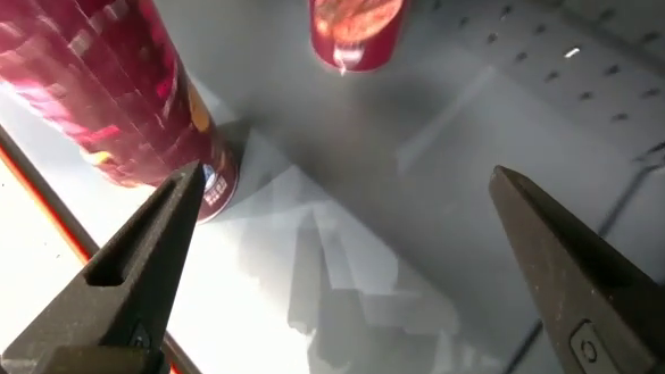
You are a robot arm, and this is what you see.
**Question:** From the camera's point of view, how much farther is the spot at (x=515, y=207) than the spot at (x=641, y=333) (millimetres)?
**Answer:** ~39 mm

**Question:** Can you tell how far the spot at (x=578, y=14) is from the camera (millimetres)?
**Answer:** ~233 mm

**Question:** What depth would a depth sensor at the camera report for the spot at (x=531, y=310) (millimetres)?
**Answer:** ~226 mm

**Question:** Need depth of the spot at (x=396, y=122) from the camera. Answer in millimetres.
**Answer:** ~284 mm

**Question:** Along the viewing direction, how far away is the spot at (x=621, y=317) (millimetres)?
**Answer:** ~70 mm

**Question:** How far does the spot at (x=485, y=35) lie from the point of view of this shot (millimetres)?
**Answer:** ~286 mm

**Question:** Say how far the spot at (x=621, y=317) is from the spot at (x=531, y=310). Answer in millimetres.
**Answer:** ~177 mm

